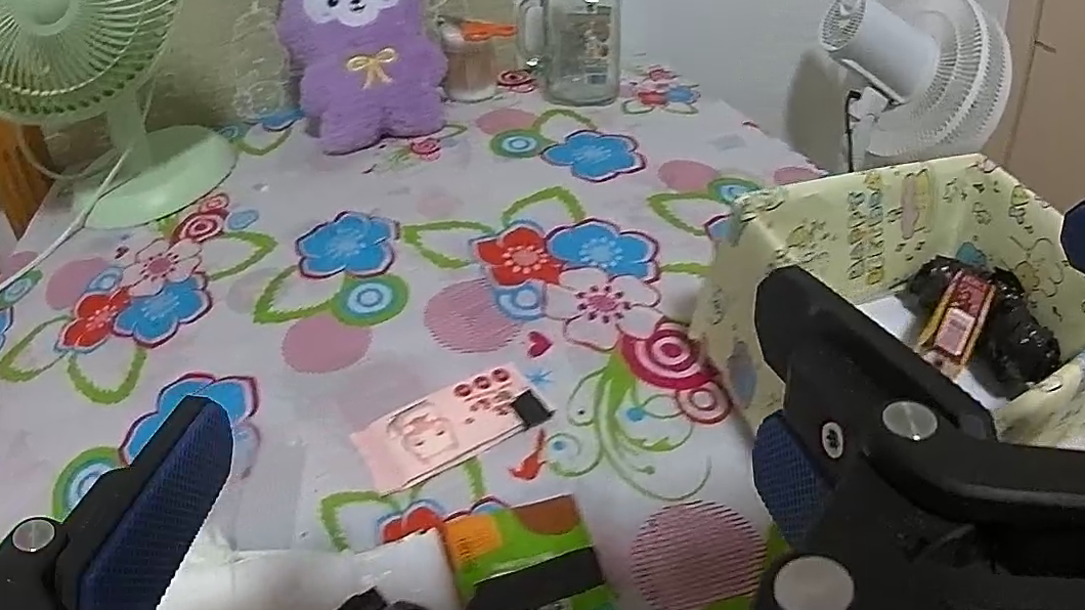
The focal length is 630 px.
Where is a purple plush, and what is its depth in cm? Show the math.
Location: (365, 40)
Opposite edges: (290, 62), (425, 21)
Apparent size = sqrt((425 - 290)^2 + (62 - 21)^2) = 141 px
True size: about 13.1 cm
Depth = focal length * true size / apparent size = 630 * 13.1 / 141 = 58.5 cm
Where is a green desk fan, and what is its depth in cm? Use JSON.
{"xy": [58, 19], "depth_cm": 34.3}
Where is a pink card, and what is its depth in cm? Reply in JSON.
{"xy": [452, 424], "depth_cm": 28.5}
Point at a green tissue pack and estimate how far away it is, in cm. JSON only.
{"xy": [545, 583], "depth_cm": 19.9}
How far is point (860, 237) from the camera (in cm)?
28.9
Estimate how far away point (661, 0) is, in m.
0.734
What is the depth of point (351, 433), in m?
0.295
